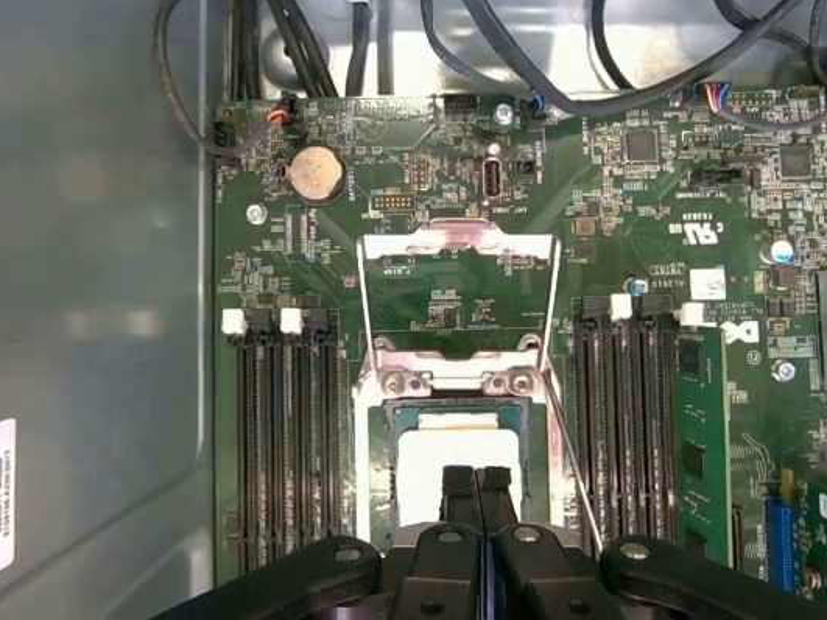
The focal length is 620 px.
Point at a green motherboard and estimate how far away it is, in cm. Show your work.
Position in the image: (692, 229)
Edge pixels: (215, 348), (823, 348)
Apparent span = 823 - 215 = 608 px
Physical span: about 22.5 cm
Distance from the camera = focal length * physical span / apparent span = 620 * 22.5 / 608 = 22.9 cm
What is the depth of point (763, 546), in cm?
22.2
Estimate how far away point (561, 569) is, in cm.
9.8
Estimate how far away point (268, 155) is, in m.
0.235
